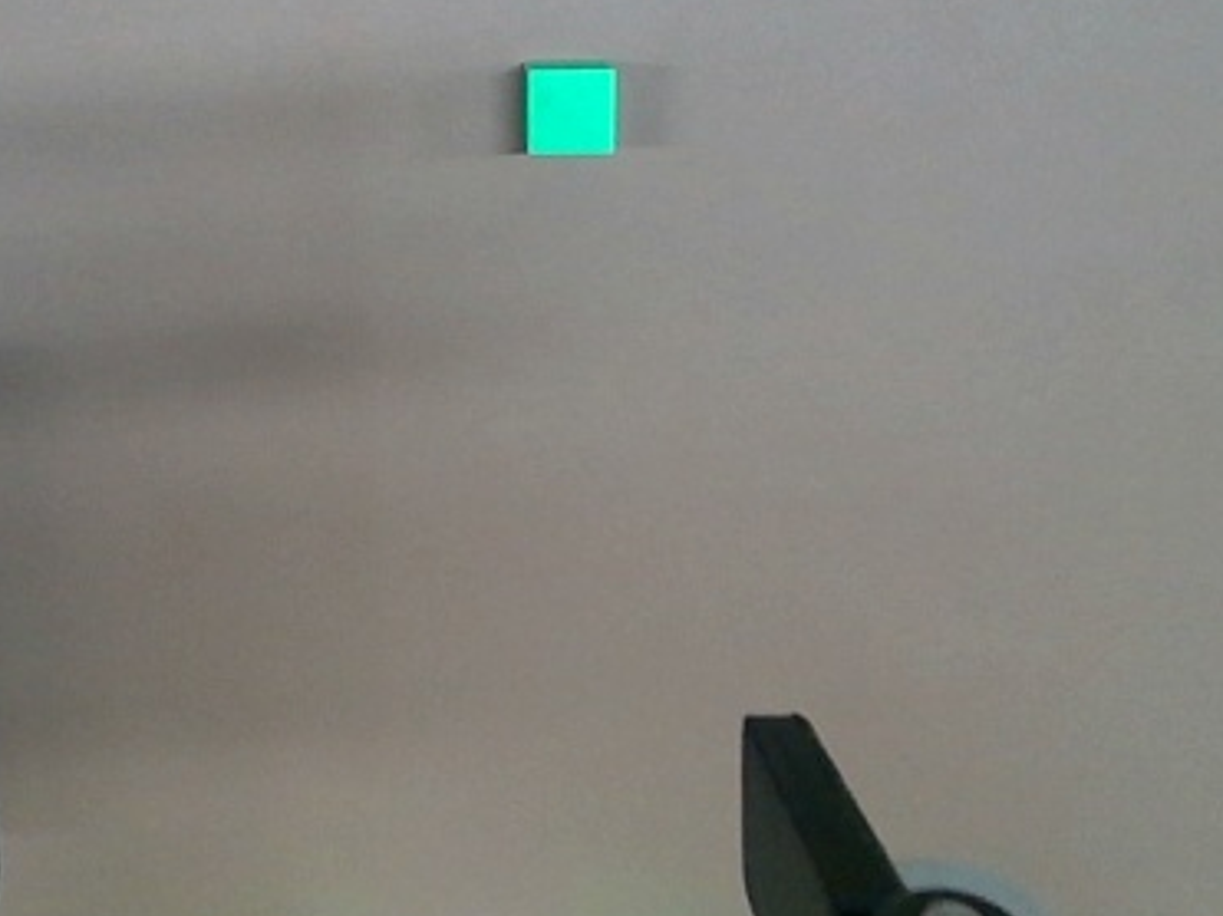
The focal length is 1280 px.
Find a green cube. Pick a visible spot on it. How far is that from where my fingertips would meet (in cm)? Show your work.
Where the fingertips would meet: pixel (369, 742), depth ≈ 16.4 cm
Green cube: pixel (571, 100), depth ≈ 51.8 cm
Forward = object depth - fingertip depth = 51.8 - 16.4 = 35.4 cm
Right of the fingertips ≈ 5.9 cm
Down from the fingertips ≈ -13.2 cm
Distance = √(forward² + right² + down²) = √(35.4² + 5.9² + (-13.2)²) = 38.2 cm
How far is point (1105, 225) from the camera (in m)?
0.555
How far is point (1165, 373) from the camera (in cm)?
57.3
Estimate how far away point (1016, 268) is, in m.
0.561
